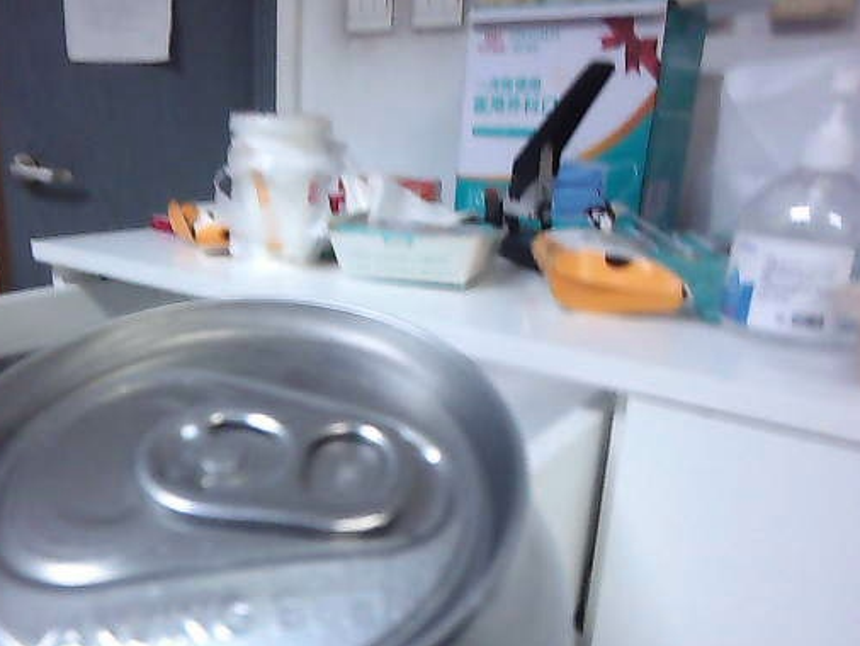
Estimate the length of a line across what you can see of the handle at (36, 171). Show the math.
Actual size ≈ 11.2 cm
Opposite edges: (12, 162), (65, 183)
Apparent size = √((65 − 12)² + (183 − 162)²) = 57 px
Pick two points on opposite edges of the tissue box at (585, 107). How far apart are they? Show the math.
Actual size ≈ 26.9 cm
Opposite edges: (464, 98), (690, 115)
Apparent size = √((690 − 464)² + (115 − 98)²) = 227 px
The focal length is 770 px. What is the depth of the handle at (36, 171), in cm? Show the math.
Depth = focal length × actual size ÷ apparent size = 770 × 11.2 ÷ 57 = 151.3 cm
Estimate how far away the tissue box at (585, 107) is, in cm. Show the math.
Depth = focal length × actual size ÷ apparent size = 770 × 26.9 ÷ 227 = 91.2 cm
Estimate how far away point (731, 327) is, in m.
0.51
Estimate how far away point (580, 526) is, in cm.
49.2
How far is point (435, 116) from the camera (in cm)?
122.4
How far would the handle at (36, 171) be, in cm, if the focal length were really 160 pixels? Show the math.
Depth = focal length × actual size ÷ apparent size = 160 × 11.2 ÷ 57 = 31.4 cm
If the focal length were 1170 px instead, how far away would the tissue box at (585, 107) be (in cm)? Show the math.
Depth = focal length × actual size ÷ apparent size = 1170 × 26.9 ÷ 227 = 138.6 cm
